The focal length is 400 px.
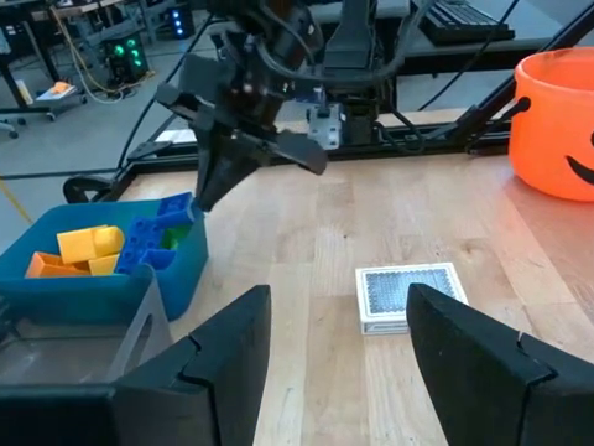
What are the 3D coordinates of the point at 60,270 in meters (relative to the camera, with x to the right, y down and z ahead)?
(-0.232, 0.047, 0.390)

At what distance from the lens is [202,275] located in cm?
43.3

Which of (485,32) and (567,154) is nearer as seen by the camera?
(567,154)

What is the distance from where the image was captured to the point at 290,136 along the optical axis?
33.9 cm

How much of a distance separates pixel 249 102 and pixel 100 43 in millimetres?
4802

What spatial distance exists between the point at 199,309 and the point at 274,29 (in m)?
0.264

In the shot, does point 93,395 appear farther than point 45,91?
No

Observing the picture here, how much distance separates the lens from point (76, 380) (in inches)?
13.35

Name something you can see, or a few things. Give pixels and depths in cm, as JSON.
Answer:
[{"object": "big orange bucket", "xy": [593, 118], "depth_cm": 38.6}]

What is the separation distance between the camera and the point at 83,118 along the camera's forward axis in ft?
11.996

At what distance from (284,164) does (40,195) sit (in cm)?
249.4

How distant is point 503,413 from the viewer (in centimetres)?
6.4

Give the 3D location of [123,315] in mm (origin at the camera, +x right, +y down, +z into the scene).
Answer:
(-159, 84, 365)

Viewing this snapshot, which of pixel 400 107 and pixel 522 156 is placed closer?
pixel 522 156

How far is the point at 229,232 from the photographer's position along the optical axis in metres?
0.493

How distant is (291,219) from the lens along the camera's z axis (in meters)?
0.498

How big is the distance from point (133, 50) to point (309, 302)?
487.7 centimetres

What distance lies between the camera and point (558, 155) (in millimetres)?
427
